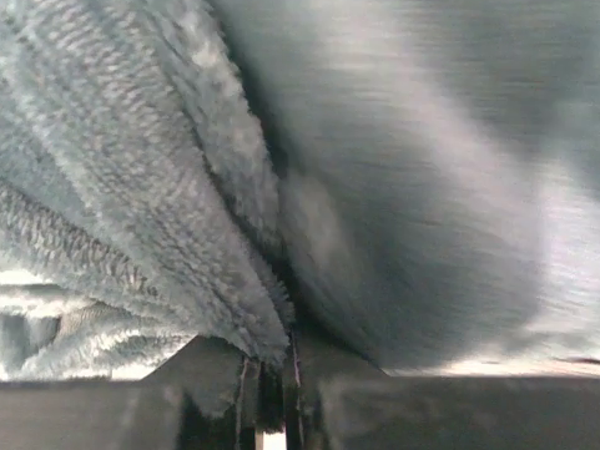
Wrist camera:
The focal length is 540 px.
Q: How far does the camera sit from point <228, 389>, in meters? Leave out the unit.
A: 0.073
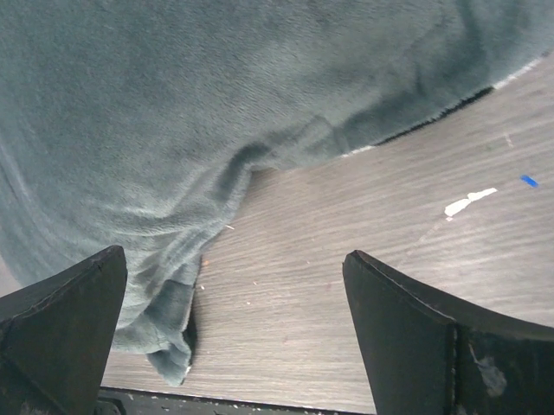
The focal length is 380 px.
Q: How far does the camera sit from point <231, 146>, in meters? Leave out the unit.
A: 0.184
